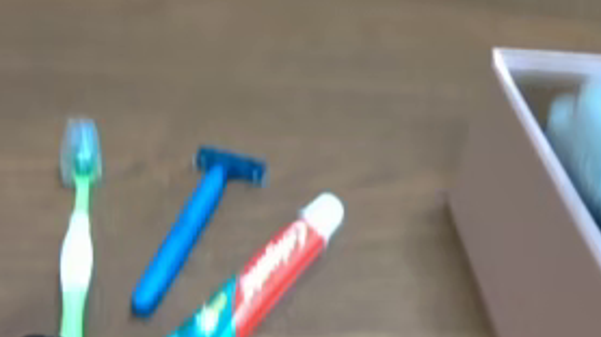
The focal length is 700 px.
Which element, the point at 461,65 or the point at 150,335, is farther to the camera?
the point at 461,65

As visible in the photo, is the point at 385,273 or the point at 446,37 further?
the point at 446,37

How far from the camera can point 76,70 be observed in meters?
0.473

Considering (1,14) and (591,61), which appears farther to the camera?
(1,14)

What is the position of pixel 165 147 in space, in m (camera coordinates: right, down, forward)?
(-0.076, -0.013, 0.422)

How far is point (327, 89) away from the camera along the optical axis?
0.487 metres

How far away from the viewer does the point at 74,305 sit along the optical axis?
32.0 centimetres

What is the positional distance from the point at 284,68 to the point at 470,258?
0.676 ft

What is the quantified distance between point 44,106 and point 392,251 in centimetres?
22.5

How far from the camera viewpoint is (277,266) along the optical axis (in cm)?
33.5

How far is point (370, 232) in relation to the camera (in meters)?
0.383

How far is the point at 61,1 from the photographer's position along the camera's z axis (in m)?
0.541

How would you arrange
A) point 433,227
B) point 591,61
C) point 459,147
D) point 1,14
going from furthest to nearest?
point 1,14 → point 459,147 → point 433,227 → point 591,61

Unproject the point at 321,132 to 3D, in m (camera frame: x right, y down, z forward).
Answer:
(0.014, -0.023, 0.448)

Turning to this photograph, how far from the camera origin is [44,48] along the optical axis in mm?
487

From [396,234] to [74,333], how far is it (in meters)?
0.165

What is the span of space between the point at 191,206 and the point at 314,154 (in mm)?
95

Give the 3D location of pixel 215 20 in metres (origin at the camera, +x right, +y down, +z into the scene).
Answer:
(-0.063, -0.113, 0.545)

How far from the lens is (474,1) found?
61.9 cm

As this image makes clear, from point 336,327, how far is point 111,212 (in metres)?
0.132

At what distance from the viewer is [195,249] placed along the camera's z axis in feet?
1.188

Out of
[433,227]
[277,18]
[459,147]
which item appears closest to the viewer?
[433,227]

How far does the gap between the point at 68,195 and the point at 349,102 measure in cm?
18.8
